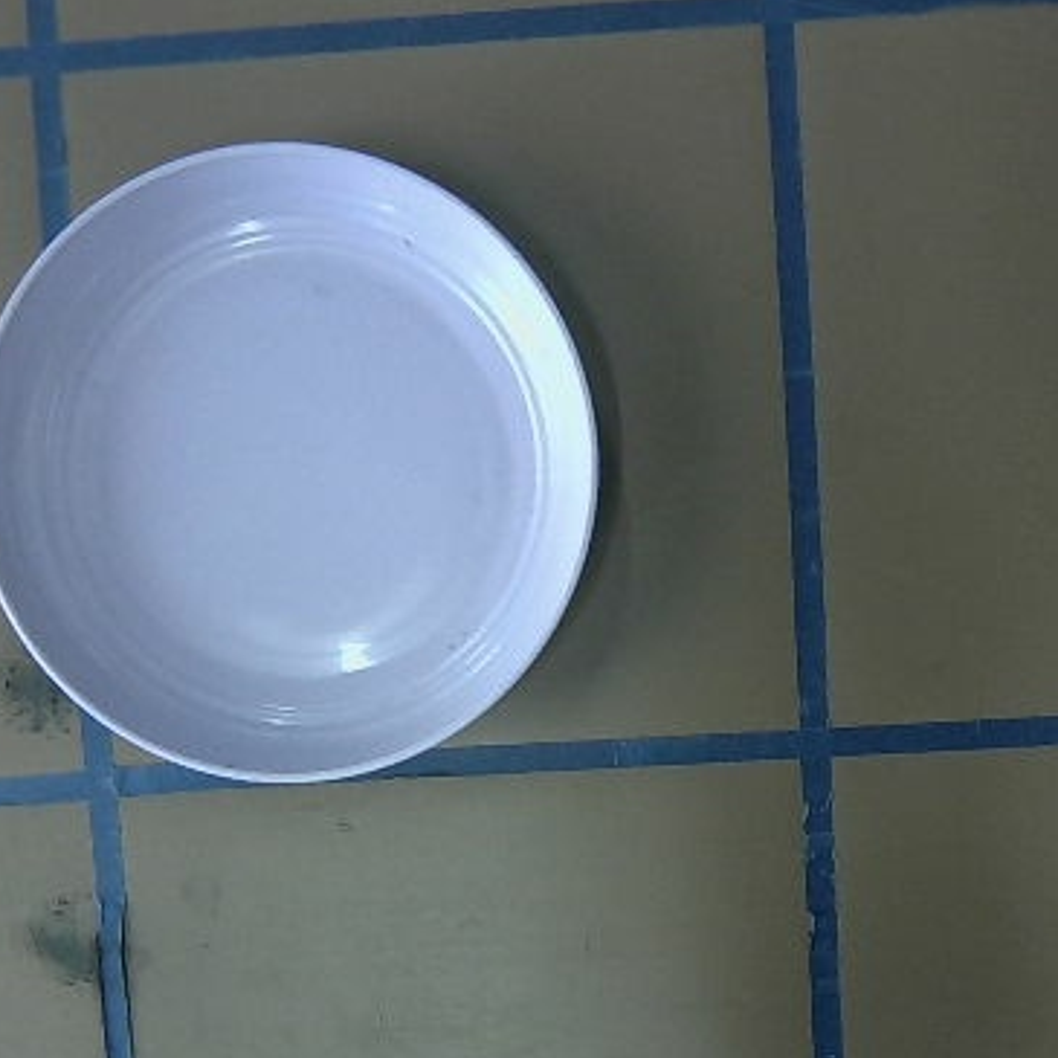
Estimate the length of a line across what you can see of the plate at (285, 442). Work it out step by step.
Physical size ≈ 19.7 cm
Opposite edges: (282, 146), (282, 781)
Size in the image = 781 - 146 = 635 px
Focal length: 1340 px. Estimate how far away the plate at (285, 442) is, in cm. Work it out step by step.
Distance = focal length * physical size / size in the image = 1340 * 19.7 / 635 = 41.6 cm
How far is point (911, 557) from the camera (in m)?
0.439
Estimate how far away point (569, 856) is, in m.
0.449
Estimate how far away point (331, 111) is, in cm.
43.7
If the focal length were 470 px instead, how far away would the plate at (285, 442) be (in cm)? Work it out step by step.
Distance = focal length * physical size / size in the image = 470 * 19.7 / 635 = 14.6 cm
